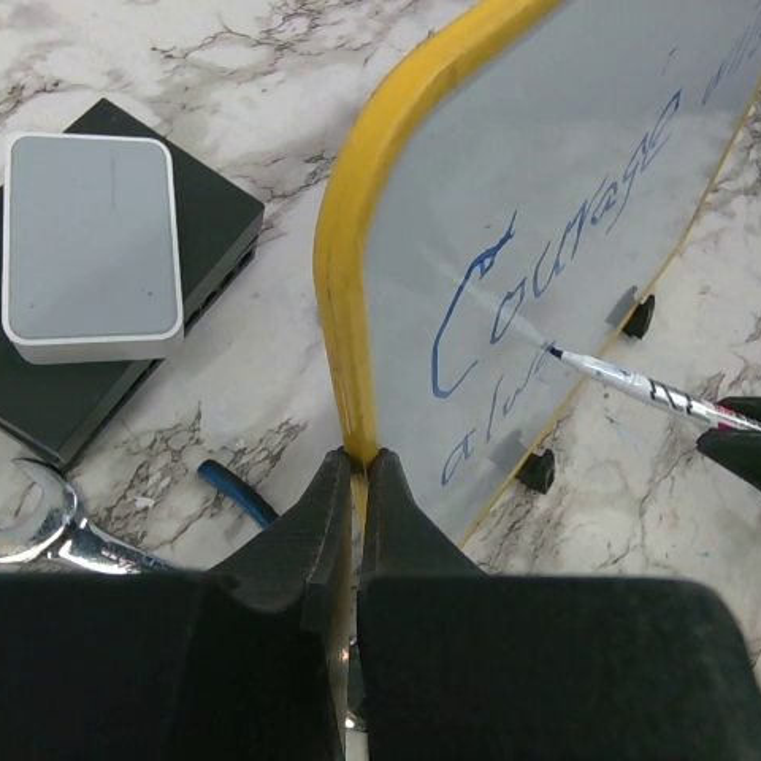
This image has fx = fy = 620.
To spot the wrench at x=42, y=530 near the beginning of an edge-to-edge sweep of the photo, should the sweep begin at the left or right edge?
Answer: Left.
Judged from the camera's view, is the sentence 'the wrench at x=42, y=530 is not on the gripper's right' false or true?
Answer: True.
